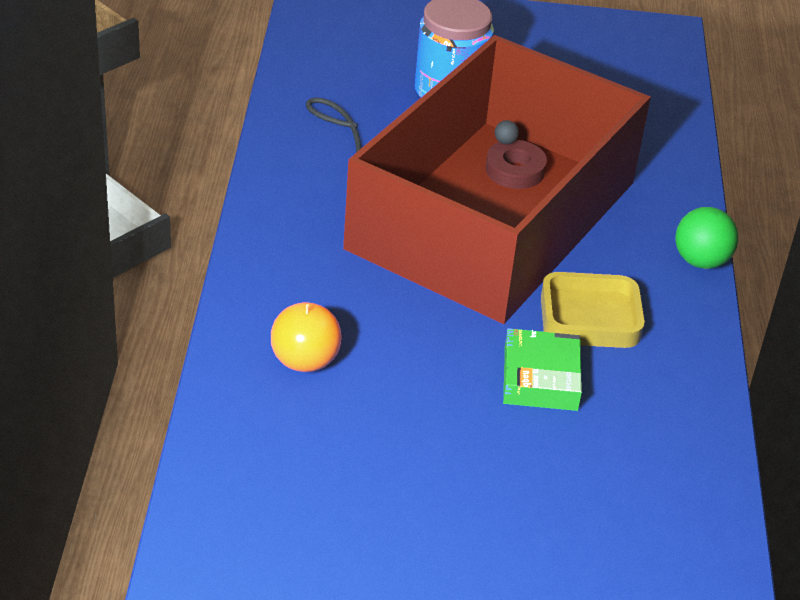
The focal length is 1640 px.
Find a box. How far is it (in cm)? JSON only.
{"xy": [542, 369], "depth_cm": 160.1}
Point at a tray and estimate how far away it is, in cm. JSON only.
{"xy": [593, 308], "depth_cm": 171.1}
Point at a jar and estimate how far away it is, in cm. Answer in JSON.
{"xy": [449, 38], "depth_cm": 190.2}
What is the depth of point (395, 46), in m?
2.064
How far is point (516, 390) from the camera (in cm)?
158.6
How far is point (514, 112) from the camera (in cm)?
191.4
